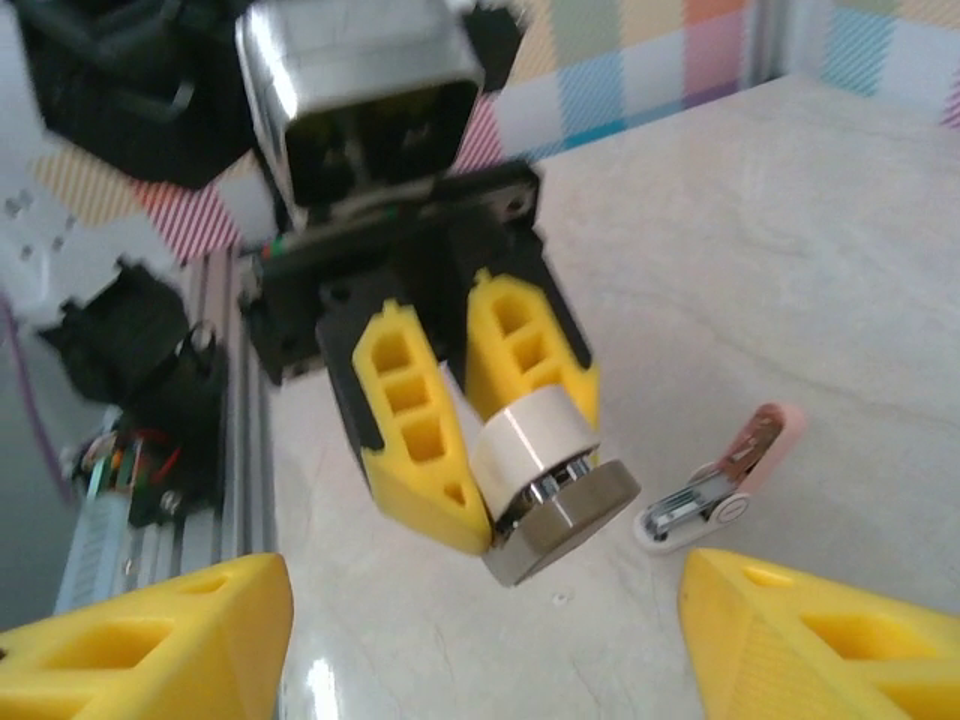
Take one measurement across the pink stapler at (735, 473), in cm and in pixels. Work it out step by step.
Real size: about 11.1 cm
Edge pixels: (649, 551), (802, 414)
Size in pixels = sqrt((802 - 649)^2 + (551 - 414)^2) = 205 px
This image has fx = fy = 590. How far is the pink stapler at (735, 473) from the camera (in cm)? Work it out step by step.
Distance from the camera = focal length * real size / size in pixels = 590 * 11.1 / 205 = 31.9 cm
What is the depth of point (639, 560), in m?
0.336
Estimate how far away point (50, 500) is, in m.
0.476
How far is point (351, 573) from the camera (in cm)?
37.0
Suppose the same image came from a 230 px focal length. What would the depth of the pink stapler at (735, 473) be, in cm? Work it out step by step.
Distance from the camera = focal length * real size / size in pixels = 230 * 11.1 / 205 = 12.5 cm
